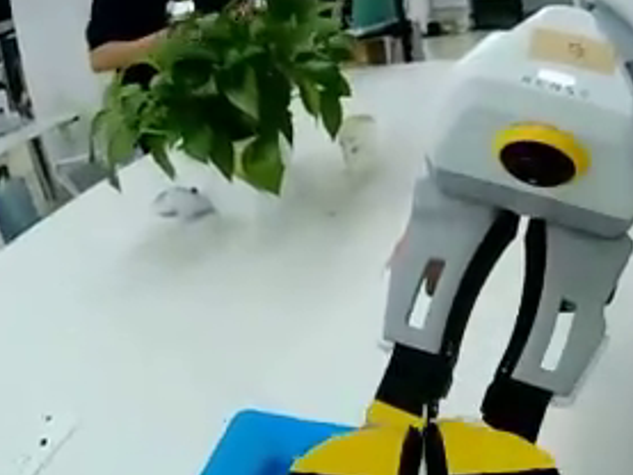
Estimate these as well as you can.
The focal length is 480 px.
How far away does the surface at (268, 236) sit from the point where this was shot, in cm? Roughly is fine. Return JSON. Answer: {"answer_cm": 67}
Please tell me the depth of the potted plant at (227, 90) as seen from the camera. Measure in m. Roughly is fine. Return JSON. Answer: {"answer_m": 0.55}
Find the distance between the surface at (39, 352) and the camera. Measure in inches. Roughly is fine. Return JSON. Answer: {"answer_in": 21}
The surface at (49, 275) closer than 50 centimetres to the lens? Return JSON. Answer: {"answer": false}
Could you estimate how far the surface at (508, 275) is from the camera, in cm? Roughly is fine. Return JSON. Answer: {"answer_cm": 47}
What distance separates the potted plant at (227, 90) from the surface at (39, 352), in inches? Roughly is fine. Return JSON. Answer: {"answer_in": 16}
